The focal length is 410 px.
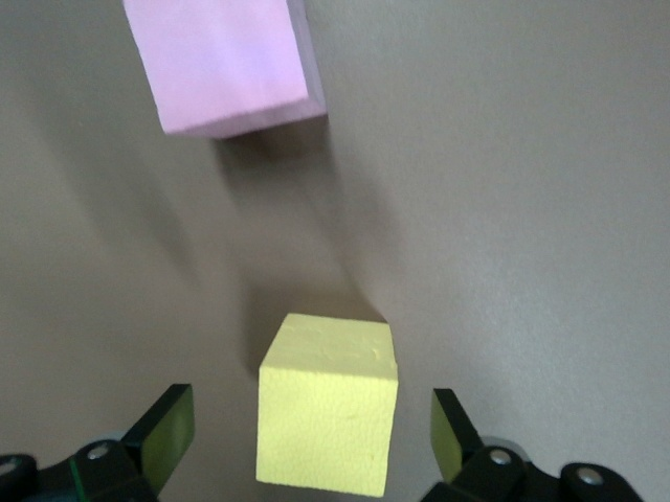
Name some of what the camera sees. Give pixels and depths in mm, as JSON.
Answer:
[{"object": "yellow block", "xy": [327, 403], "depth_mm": 173}]

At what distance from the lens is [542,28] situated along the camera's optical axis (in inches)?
7.41

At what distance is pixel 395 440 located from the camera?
0.245 meters

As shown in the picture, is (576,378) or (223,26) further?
(576,378)

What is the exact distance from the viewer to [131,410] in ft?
0.839

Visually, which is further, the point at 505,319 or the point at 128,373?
the point at 128,373

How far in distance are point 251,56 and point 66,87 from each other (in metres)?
0.133

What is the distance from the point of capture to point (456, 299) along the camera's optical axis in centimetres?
22.1

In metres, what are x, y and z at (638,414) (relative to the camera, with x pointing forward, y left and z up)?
(0.227, -0.169, -0.090)

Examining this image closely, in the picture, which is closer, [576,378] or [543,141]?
[543,141]

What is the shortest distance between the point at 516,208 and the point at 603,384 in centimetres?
11.3

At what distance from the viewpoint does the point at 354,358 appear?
186mm

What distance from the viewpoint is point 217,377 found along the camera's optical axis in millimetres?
245

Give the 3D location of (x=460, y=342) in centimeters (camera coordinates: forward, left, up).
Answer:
(22.7, -6.8, -4.9)

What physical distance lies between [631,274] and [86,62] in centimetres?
30.6

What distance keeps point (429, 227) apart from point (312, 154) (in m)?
0.072

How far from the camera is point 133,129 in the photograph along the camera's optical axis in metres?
0.216

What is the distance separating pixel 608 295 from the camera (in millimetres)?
213
